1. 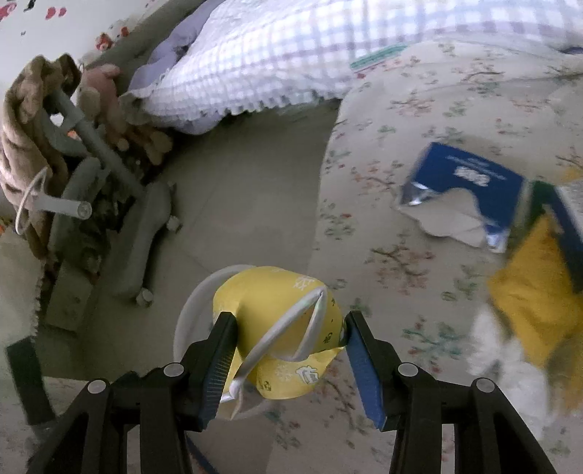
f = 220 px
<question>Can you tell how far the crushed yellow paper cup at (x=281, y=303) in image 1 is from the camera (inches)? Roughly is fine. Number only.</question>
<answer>4</answer>
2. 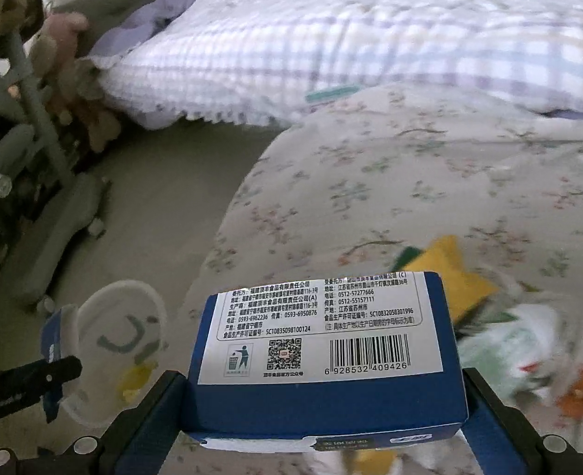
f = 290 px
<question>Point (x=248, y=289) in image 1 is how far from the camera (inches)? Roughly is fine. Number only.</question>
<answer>4</answer>
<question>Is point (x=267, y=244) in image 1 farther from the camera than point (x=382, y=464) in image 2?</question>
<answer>yes</answer>
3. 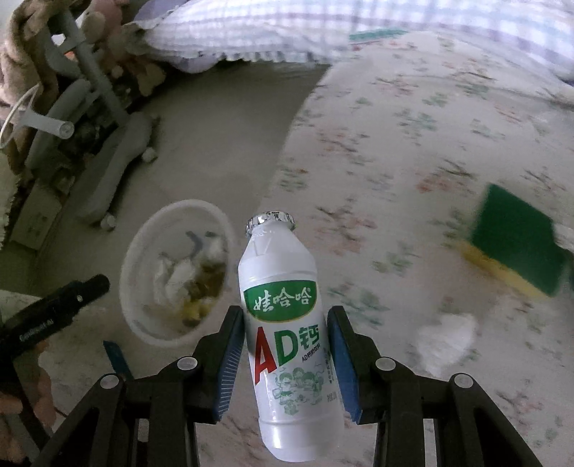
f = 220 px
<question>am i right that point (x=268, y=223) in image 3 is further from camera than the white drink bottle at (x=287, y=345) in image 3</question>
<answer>yes</answer>
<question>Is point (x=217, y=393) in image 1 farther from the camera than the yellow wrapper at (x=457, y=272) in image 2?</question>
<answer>no</answer>
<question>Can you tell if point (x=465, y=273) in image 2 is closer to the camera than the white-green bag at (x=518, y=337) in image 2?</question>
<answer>no</answer>
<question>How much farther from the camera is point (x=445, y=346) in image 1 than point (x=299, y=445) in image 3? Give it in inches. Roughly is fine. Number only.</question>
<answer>3</answer>
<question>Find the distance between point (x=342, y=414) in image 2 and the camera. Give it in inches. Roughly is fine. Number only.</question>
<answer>3</answer>
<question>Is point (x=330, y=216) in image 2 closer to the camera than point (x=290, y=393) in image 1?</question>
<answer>no</answer>
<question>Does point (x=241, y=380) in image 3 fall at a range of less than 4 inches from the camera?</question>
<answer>no</answer>
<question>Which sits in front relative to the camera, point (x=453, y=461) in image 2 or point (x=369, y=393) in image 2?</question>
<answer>point (x=369, y=393) in image 2</answer>
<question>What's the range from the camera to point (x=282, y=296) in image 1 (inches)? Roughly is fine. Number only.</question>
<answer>4</answer>
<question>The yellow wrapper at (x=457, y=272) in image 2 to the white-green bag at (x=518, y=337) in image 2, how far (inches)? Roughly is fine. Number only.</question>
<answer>2</answer>
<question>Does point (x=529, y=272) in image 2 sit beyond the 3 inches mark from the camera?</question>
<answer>yes</answer>
